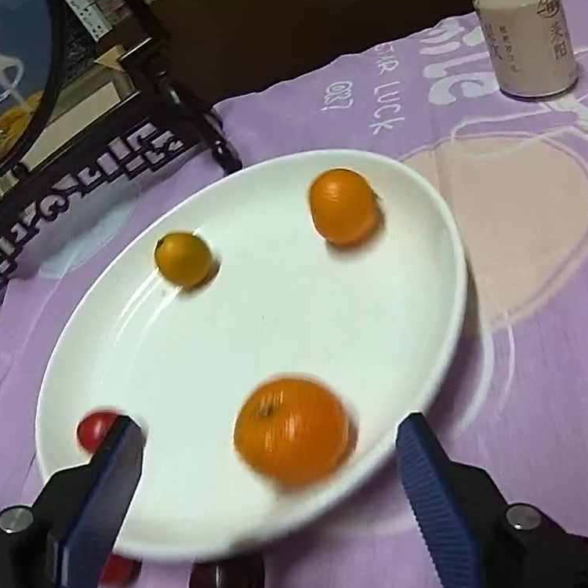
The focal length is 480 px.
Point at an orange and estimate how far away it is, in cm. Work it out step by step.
Position in the image: (294, 430)
Endpoints: (268, 477), (320, 384)
Size in the image = √((320 − 268)² + (477 − 384)²) = 107 px
Actual size ≈ 4.0 cm
Distance from the camera = focal length × actual size / size in the image = 480 × 4.0 / 107 = 17.9 cm
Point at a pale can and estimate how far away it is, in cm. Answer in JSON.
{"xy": [520, 12], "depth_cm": 23.9}
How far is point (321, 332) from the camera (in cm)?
24.0
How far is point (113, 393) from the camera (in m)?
0.287
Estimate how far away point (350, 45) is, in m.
0.945
